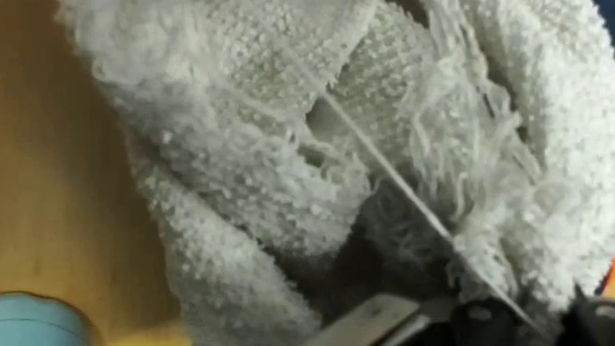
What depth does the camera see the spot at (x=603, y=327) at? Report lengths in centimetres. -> Around 11 centimetres.
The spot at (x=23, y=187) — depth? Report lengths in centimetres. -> Around 30 centimetres.
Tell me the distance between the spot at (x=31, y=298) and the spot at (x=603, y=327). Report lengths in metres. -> Around 0.29 metres.
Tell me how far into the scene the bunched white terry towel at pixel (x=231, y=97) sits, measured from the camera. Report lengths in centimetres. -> Around 14 centimetres.
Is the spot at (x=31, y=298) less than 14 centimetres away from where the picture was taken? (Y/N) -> N.
